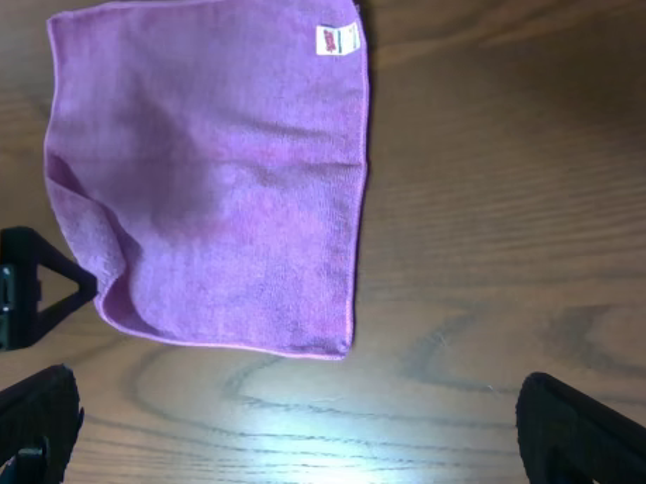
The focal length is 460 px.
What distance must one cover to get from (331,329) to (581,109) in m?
0.219

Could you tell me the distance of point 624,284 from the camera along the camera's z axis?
28.4 cm

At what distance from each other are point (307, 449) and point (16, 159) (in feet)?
1.266

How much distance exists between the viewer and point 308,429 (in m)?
0.328

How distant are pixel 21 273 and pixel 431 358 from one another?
0.255 metres

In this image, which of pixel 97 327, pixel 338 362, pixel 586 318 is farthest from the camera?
pixel 97 327

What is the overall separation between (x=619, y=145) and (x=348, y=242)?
0.180 metres

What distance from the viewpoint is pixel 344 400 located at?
32.3cm

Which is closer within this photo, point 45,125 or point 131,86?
point 131,86

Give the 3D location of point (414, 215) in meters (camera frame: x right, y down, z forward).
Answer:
(0.063, -0.018, 0.321)

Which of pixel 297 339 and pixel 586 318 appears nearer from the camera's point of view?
pixel 586 318

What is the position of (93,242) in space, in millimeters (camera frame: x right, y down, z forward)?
(-197, 1, 379)

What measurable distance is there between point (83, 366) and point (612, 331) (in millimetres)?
401

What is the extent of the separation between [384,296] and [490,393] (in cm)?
9.0

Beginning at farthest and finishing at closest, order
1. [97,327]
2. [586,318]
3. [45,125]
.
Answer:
[45,125], [97,327], [586,318]

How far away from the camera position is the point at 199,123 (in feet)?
1.229

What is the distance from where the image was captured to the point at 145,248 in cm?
38.0

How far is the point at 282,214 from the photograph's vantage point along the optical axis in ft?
1.132

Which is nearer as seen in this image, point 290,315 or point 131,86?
point 290,315

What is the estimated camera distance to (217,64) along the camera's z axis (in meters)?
0.374

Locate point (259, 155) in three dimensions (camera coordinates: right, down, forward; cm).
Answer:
(-5.0, -6.8, 35.5)

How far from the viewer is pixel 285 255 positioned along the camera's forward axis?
34.3cm

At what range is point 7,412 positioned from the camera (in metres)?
0.073
